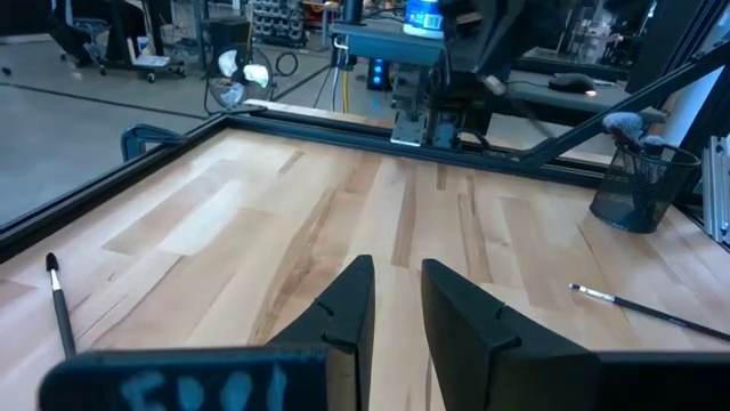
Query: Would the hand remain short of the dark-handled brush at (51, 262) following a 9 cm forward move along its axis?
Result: yes
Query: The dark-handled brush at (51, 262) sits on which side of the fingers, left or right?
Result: left
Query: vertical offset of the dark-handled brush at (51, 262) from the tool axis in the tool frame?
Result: down 9.2 cm
